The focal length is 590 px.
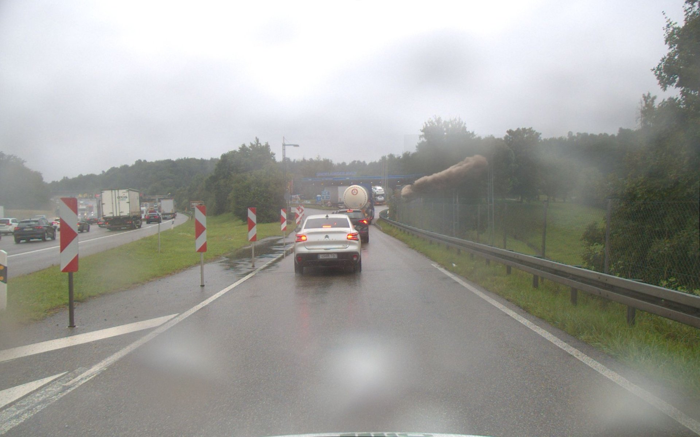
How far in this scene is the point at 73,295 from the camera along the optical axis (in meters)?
11.0

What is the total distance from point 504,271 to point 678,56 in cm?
582

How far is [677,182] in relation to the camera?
8654 millimetres

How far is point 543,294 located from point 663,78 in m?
3.96

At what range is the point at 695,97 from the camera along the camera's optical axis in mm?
9368

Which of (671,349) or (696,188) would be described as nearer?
(671,349)

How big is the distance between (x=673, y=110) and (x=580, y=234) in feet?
8.15

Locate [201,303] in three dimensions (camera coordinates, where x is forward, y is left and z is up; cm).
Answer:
(1049, 276, -151)

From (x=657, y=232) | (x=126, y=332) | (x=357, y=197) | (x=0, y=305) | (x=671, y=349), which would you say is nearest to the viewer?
(x=671, y=349)

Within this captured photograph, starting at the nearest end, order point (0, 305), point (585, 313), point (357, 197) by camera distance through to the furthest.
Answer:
point (585, 313), point (0, 305), point (357, 197)

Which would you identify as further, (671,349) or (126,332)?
(126,332)

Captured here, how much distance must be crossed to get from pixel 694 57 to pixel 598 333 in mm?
5562

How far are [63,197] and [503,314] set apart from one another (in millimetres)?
6652

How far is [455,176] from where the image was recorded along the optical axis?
1340 inches

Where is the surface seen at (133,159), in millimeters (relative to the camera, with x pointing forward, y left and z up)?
(8533, 3215, 772)

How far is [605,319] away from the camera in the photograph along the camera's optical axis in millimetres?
7795

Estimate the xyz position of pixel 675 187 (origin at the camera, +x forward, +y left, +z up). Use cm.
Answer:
(889, -482, 39)

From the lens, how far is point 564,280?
30.5ft

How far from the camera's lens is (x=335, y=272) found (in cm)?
1437

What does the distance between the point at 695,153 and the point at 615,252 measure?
110 inches

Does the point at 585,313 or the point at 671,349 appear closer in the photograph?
the point at 671,349

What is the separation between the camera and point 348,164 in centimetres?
4988

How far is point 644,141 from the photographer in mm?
9722
